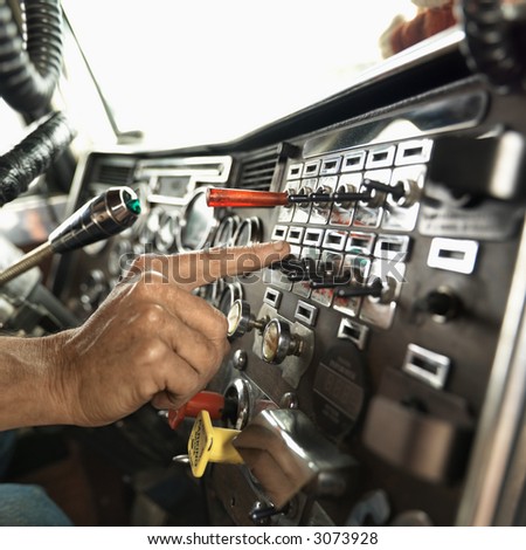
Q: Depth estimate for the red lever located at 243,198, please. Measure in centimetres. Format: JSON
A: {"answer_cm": 40.0}
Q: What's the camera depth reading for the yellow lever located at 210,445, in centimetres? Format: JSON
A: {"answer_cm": 35.7}
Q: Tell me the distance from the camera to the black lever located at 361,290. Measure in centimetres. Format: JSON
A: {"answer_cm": 31.7}
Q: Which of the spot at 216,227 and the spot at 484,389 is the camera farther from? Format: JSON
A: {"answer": "spot at 216,227"}
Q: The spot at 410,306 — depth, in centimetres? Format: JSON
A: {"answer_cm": 30.2}
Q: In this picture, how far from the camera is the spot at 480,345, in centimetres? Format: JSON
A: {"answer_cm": 27.0}
